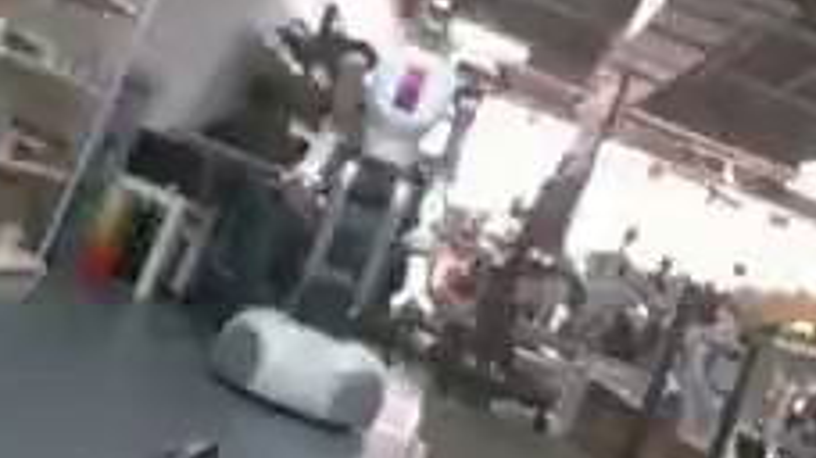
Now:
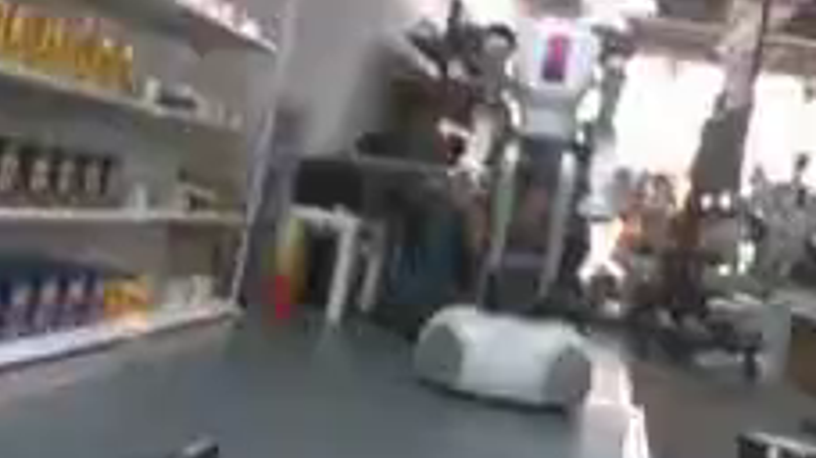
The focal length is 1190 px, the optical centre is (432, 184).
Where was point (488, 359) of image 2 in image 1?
[284, 367]
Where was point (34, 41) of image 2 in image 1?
out of view
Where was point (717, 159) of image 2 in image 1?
[550, 216]
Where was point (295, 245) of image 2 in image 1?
[117, 214]
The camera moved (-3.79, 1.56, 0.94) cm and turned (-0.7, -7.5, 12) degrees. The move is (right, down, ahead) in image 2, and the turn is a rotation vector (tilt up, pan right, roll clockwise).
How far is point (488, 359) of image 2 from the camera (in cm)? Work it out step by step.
Match in image 1: (284, 367)
Lens distortion: small
With the camera's turn undone = (284, 367) rotated by (0.7, 7.5, -12) degrees = (479, 362)
Parallax in x = 479 - 488 = -9 px, too small to triangulate
Estimated depth ~ 395.5 cm
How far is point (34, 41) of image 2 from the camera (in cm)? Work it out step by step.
Match in image 1: out of view, so can't triangulate
Estimated depth ~ 290.7 cm
